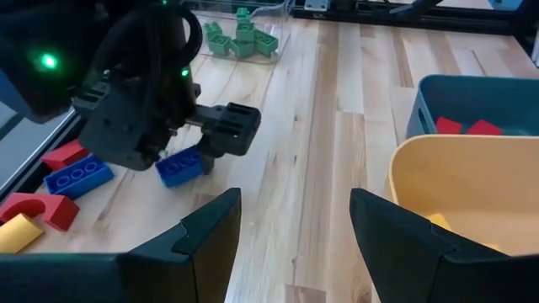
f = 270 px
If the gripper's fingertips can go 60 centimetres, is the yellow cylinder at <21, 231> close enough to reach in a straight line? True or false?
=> true
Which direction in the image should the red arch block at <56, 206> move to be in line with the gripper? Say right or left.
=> right
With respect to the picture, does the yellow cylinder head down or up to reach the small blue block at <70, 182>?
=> up
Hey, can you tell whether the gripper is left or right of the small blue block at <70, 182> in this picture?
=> right
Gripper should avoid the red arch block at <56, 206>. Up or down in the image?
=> up
